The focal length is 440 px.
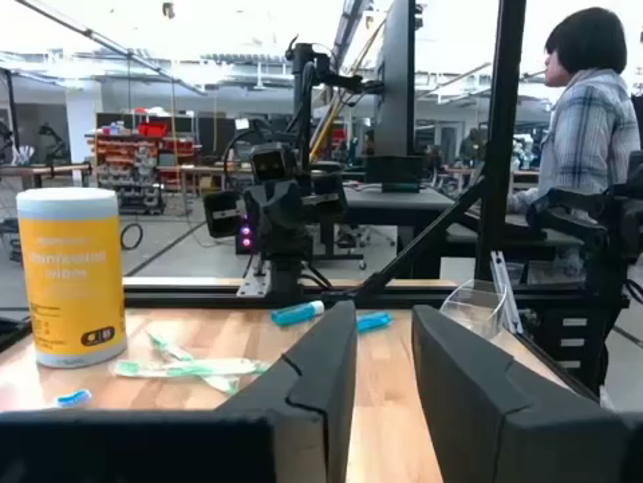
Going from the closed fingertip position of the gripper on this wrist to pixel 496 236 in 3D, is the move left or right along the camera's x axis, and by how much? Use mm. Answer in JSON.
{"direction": "right", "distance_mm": 300}

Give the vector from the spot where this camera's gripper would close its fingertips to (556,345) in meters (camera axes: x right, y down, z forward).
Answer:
(0.422, 0.173, 0.670)

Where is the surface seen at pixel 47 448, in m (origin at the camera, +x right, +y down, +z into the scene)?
(-0.023, 0.017, 0.037)

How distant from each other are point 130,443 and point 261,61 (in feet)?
18.178

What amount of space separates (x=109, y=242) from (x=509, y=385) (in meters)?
0.513

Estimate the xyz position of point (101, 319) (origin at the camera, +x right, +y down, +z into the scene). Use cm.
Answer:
(-24.9, 8.9, 50.3)

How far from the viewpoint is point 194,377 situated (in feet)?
1.565

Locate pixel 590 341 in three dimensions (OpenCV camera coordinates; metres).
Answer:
(0.506, 0.188, 0.782)

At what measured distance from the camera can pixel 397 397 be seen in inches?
17.55

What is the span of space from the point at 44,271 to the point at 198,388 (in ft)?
0.672

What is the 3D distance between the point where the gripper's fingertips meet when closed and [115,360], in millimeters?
498

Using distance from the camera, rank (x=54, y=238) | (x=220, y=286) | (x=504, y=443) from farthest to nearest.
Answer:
(x=220, y=286) > (x=54, y=238) > (x=504, y=443)

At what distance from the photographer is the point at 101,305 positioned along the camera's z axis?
0.498 m

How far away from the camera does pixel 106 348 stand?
515mm

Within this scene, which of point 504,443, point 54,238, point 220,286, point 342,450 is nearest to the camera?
point 504,443

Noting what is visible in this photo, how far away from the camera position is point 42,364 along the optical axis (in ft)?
1.656

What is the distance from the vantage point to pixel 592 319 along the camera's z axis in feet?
2.536

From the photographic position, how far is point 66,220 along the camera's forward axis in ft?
1.514

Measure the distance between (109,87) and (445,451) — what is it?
5963 mm

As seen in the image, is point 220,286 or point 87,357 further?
point 220,286

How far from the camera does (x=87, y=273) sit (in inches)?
18.99

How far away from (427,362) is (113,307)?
504mm

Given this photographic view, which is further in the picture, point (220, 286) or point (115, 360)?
point (220, 286)

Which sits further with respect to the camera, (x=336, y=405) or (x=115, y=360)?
(x=115, y=360)

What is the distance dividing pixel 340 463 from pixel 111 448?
52mm

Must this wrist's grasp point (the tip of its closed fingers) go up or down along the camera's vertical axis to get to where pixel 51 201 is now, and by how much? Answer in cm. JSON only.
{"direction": "up", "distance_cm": 6.1}

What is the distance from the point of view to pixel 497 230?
762 mm
